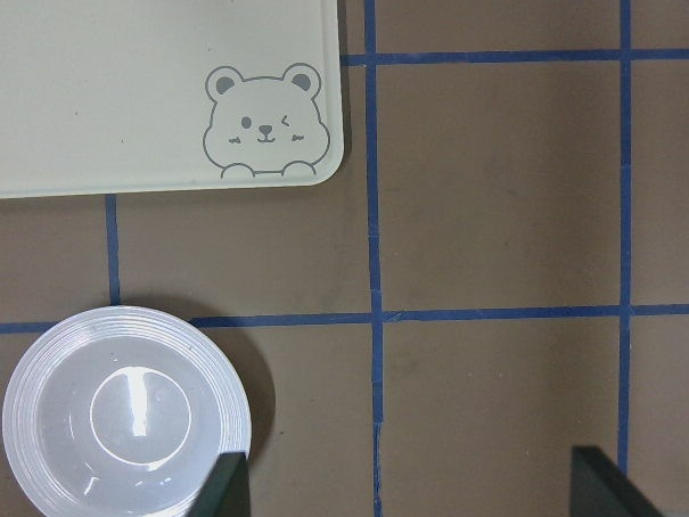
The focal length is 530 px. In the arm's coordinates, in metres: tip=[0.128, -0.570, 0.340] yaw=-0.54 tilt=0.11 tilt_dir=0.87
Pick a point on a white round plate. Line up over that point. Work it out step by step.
White round plate: pixel (125, 405)
Spot straight below the gripper: (375, 328)
Error right in the picture ≈ -0.240 m
Error up in the picture ≈ -0.067 m
Picture right, in the arm's axes = (cos(yaw), sin(yaw)) = (cos(-0.54), sin(-0.54)) = (0.858, -0.514)
Picture up, in the arm's axes = (-sin(yaw), cos(yaw)) = (0.514, 0.858)
Move = error right · picture right + error up · picture up = -0.240 · (0.858, -0.514) + (-0.067) · (0.514, 0.858) = (-0.240, 0.066) m
Target = tip + move = (0.128, -0.570) + (-0.240, 0.066) = (-0.112, -0.504) m
Length of the move = √((-0.240)² + 0.066²) = 0.249 m
Lined up before the move (within 0.02 m)? 0.249 ≥ 0.02, so no
